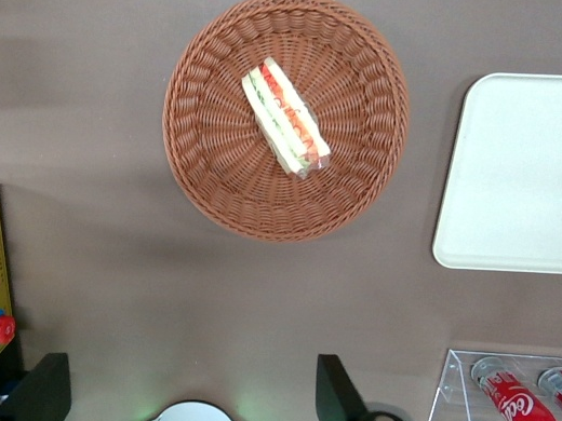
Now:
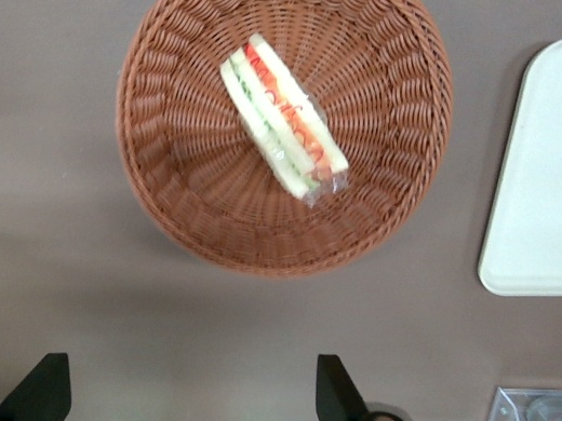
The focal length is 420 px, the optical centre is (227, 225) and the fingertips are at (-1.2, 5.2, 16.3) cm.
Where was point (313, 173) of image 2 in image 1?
[305, 156]
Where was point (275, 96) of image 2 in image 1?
[281, 102]
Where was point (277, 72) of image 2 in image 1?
[283, 85]
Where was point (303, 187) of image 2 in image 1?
[297, 165]
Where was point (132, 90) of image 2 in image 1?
[177, 92]
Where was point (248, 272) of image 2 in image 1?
[252, 235]
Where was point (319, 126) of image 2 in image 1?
[311, 124]
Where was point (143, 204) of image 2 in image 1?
[178, 179]
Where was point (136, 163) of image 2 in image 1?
[175, 147]
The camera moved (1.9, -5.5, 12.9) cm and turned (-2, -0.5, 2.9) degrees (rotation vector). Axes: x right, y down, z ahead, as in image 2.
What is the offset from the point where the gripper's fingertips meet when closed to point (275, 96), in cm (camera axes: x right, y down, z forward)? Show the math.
Match in image 1: (281, 102)
Lens distortion: small, but there's too little parallax to triangulate reliably
Depth by eye ≈ 33.4 cm
Right of the camera = (x − centre x) × depth ÷ focal length = (275 − 227) × 33.4 ÷ 420 = 3.8 cm
Down from the camera = (y − centre y) × depth ÷ focal length = (96 − 225) × 33.4 ÷ 420 = -10.3 cm
From the fingertips = (right, down, depth) − fingertips = (3.8, -10.3, 33.4) − (-1.2, 5.2, 16.3) = (5.0, -15.5, 17.1) cm
Is that point where the fingertips would close? no
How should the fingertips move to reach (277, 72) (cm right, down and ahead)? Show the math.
Match in image 1: (283, 85)
Lens distortion: small
With the camera's turn undone = (283, 85) rotated by (2, 0.5, -2.9) degrees = (280, 66)
Shift in y = 66 − 72 = -6 px, too small to triangulate
Depth by eye ≈ 33.8 cm
Right of the camera = (x − centre x) × depth ÷ focal length = (277 − 227) × 33.8 ÷ 420 = 4.0 cm
Down from the camera = (y − centre y) × depth ÷ focal length = (72 − 225) × 33.8 ÷ 420 = -12.3 cm
From the fingertips = (right, down, depth) − fingertips = (4.0, -12.3, 33.8) − (-1.2, 5.2, 16.3) = (5.2, -17.5, 17.5) cm
Is that point where the fingertips would close? no
